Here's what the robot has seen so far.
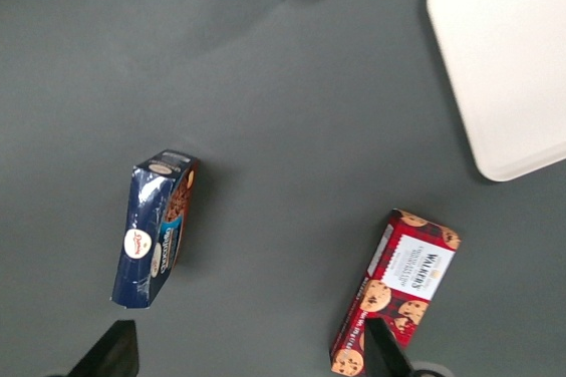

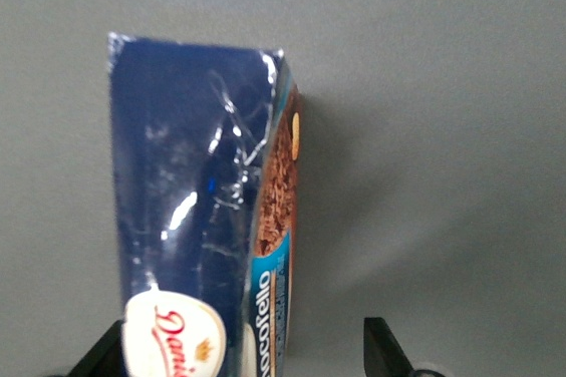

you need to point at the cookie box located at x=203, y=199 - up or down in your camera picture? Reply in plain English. Up, in the camera frame.
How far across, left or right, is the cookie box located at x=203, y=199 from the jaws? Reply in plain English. Around 6 mm left.
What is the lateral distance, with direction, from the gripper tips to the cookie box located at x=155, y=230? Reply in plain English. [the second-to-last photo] About 108 mm left, I think.
